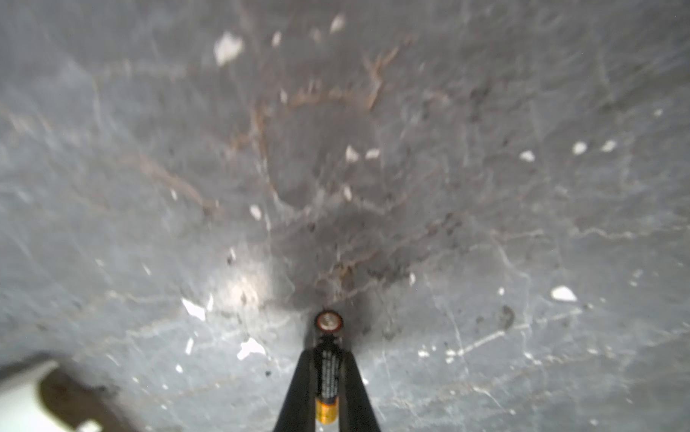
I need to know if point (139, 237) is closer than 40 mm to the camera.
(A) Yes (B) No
(B)
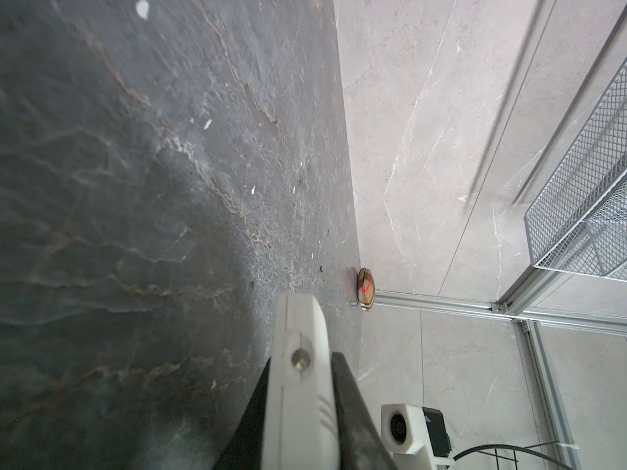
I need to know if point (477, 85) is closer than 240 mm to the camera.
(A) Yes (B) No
(B)
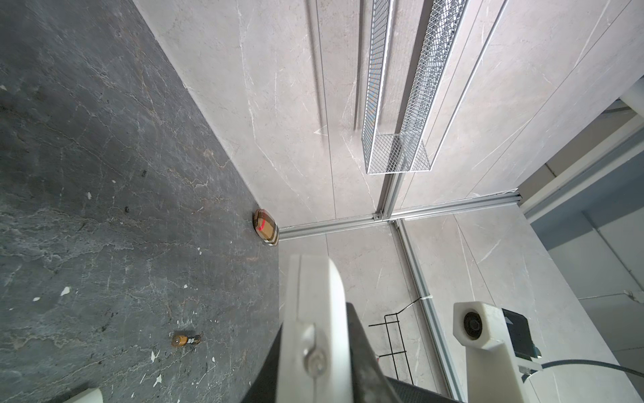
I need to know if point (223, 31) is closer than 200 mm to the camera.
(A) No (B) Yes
(A)
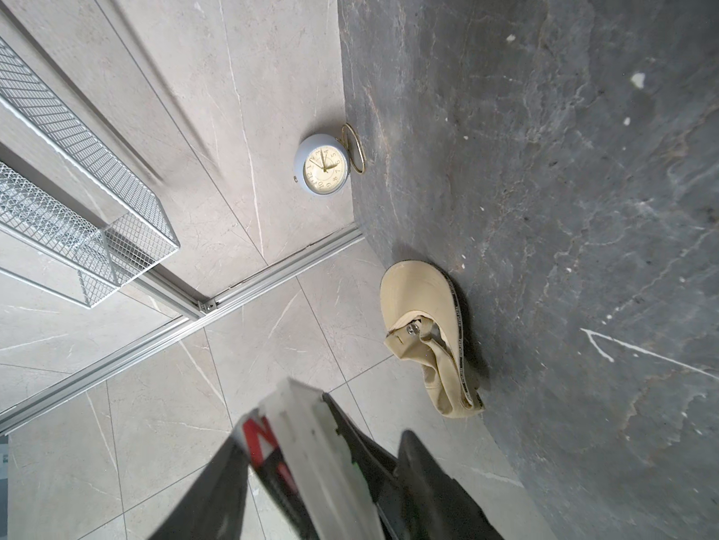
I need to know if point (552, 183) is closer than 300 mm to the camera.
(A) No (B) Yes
(B)
